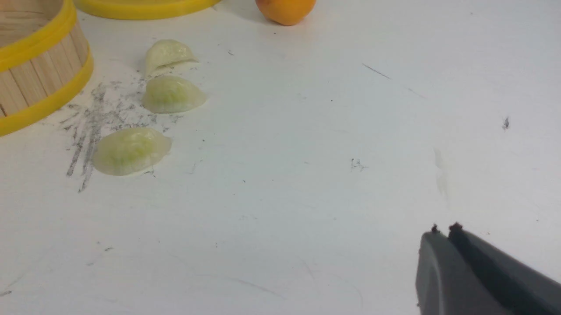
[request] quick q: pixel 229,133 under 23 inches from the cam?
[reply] yes
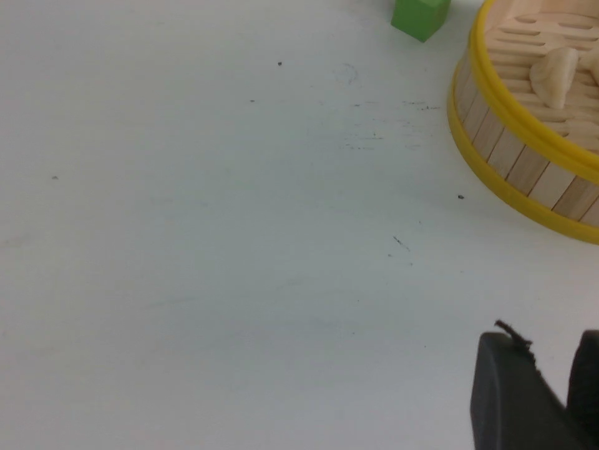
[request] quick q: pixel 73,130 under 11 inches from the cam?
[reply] no
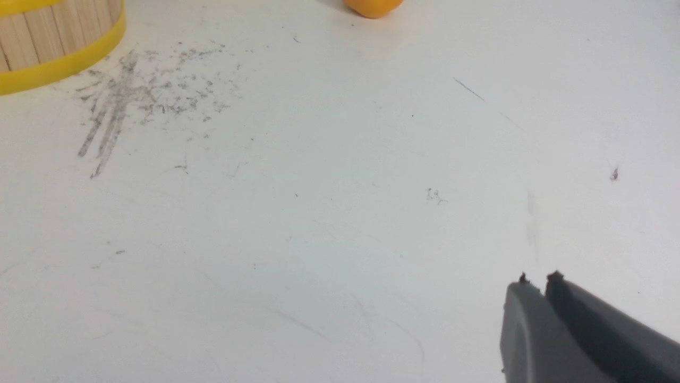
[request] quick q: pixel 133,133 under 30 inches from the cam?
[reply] yes
